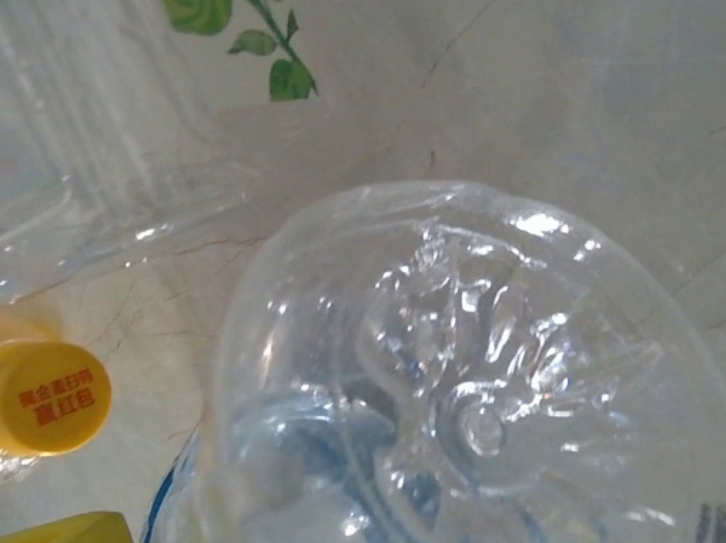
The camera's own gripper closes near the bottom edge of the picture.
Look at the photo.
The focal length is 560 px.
1. Side of the yellow cap at (x=34, y=396) with respect to the end effector: left or right?
Left
2. For this image, determine the depth of the yellow cap at (x=34, y=396).
14.2 cm
